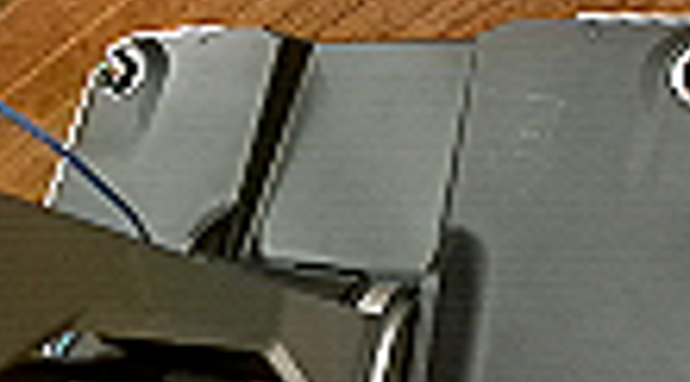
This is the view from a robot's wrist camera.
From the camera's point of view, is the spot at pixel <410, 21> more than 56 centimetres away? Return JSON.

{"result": true}

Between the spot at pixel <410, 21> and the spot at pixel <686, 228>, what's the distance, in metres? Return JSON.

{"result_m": 0.499}

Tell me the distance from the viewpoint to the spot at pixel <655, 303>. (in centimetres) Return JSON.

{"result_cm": 36.0}

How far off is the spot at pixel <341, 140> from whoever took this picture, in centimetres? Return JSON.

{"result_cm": 51.1}

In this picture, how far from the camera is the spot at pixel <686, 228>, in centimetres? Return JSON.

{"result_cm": 36.6}

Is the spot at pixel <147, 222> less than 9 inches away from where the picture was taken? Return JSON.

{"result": false}

